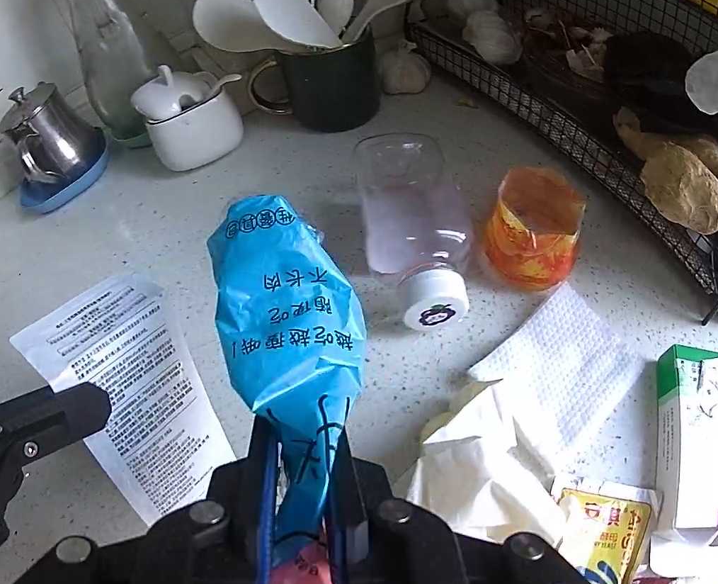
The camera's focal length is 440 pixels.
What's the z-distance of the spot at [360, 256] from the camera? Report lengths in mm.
About 304 millimeters.
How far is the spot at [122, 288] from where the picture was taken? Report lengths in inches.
About 6.3 inches.
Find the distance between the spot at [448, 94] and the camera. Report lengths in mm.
About 410 millimeters.
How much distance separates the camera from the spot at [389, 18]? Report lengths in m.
About 0.390 meters.
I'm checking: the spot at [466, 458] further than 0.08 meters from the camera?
Yes.
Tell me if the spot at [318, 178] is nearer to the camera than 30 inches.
Yes.
